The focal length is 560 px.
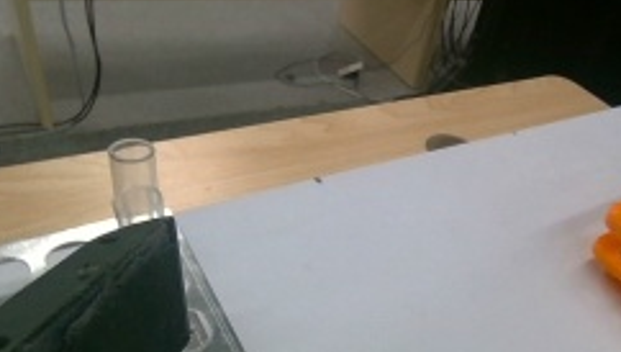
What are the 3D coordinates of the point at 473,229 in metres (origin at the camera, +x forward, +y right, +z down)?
(0.369, 0.111, 0.037)

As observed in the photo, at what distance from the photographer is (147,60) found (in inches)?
76.44

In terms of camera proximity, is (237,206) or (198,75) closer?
(237,206)

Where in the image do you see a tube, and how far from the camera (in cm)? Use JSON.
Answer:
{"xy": [132, 183], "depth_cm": 20.8}

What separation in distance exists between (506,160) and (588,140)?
0.11 meters

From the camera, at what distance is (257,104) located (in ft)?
5.89

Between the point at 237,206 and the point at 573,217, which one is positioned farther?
the point at 573,217

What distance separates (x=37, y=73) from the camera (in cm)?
153.1

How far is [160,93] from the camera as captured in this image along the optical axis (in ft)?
5.82

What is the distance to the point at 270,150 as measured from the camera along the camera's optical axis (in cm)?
44.9

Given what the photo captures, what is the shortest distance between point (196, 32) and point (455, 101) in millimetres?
1746

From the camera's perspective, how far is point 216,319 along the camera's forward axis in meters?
0.20

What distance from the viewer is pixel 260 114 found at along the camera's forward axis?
1.75m

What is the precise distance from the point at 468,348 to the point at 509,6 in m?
1.30

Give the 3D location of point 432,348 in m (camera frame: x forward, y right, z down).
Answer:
(0.285, 0.065, 0.092)

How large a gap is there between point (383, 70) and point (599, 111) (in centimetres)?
158.5

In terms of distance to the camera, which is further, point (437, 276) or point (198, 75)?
point (198, 75)

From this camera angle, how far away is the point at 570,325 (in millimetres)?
307
